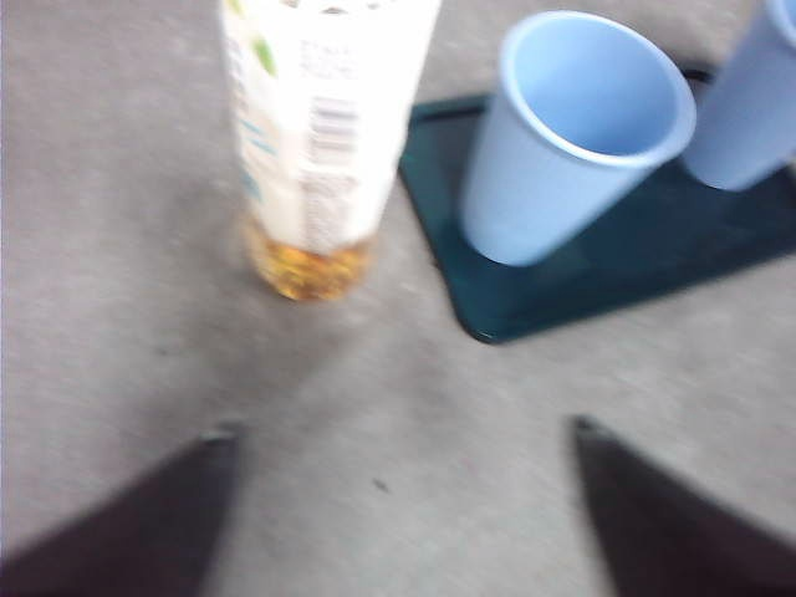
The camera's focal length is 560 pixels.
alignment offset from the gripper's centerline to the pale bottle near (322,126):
left by 3 cm / up by 6 cm
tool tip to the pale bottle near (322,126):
12 cm
